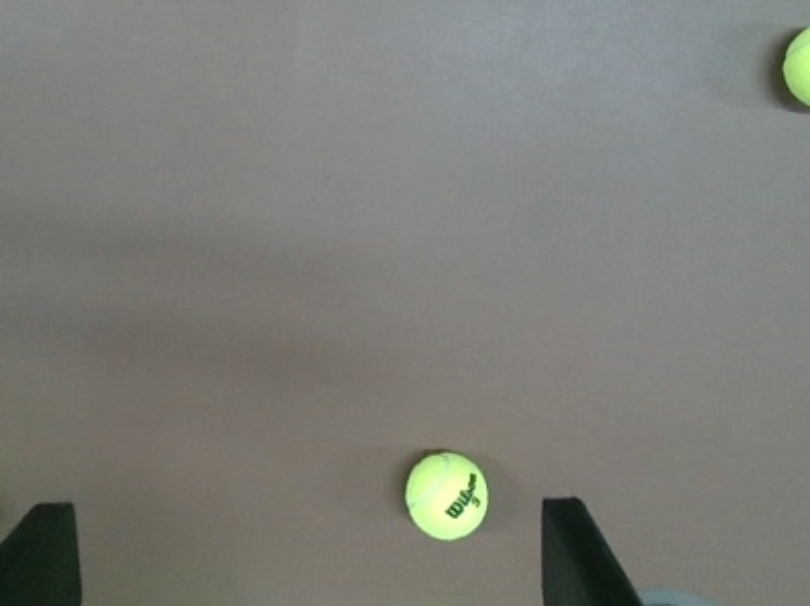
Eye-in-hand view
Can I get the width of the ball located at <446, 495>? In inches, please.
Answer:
About 3 inches
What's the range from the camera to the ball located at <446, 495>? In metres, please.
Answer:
About 0.63 metres
